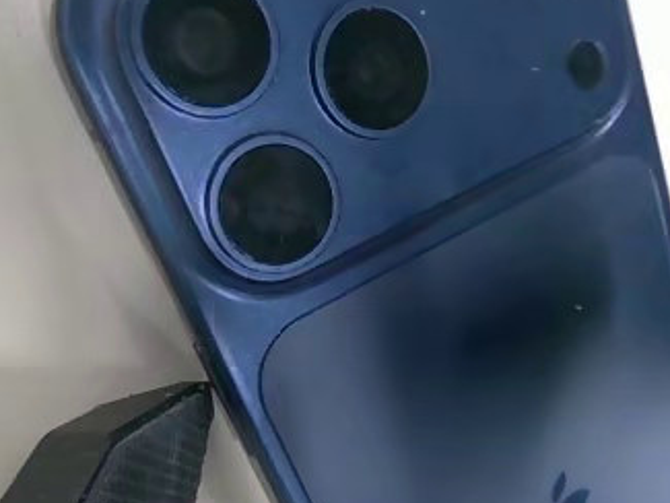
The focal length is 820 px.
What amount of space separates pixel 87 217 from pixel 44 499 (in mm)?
34

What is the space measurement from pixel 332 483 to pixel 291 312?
0.021 metres

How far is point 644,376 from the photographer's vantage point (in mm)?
112

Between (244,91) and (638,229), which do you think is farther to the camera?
(638,229)

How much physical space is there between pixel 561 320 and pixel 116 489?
2.33 inches

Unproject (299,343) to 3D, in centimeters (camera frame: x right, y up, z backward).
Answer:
(-0.4, -1.0, -9.2)

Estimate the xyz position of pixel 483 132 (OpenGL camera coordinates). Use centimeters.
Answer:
(1.8, 1.4, -9.8)

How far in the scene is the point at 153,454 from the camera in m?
0.085

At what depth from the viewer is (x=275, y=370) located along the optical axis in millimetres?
91

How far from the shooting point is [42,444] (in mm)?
81

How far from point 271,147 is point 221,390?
28 millimetres

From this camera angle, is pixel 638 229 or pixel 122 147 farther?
pixel 638 229

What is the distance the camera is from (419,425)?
9.8 cm

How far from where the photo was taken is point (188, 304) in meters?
0.089

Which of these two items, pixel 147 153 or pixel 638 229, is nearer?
pixel 147 153

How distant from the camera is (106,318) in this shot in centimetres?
9.4

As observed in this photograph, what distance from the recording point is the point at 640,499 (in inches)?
4.49

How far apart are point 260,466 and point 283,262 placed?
2.4 centimetres

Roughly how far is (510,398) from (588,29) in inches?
1.87

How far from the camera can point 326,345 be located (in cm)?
9.2

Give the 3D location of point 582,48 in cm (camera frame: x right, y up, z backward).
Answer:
(3.1, 2.5, -10.3)
